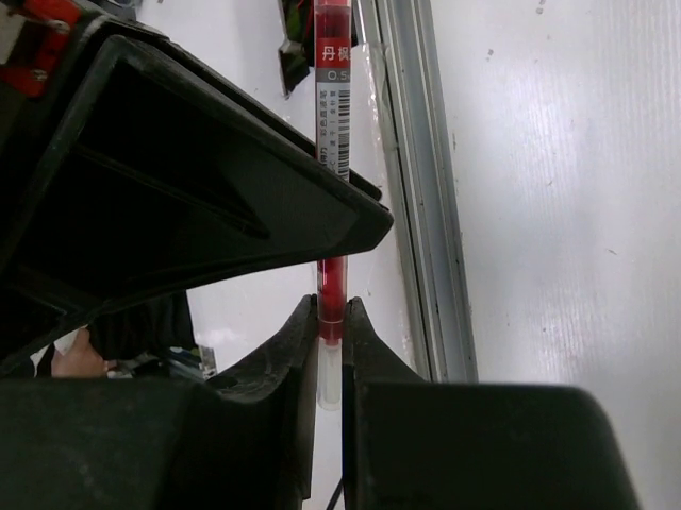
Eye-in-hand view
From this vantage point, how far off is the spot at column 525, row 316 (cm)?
31.0 centimetres
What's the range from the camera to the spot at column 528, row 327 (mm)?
310 millimetres
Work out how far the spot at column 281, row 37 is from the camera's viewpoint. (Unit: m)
0.475 metres
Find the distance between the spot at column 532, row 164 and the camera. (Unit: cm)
28.9 centimetres
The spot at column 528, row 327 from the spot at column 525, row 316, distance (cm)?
0.9 centimetres
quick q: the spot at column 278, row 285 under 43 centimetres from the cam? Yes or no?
no
